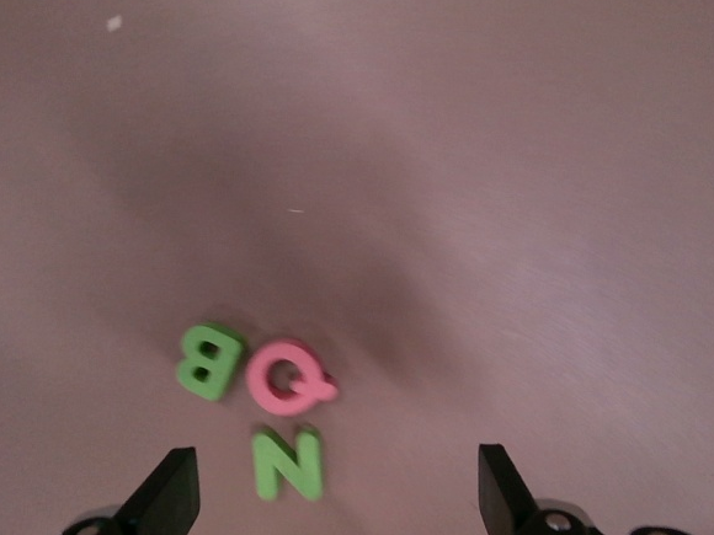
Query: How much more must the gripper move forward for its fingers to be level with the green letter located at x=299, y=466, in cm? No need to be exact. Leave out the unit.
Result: 5
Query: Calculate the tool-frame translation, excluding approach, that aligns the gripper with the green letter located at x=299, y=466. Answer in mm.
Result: left: 20, down: 29
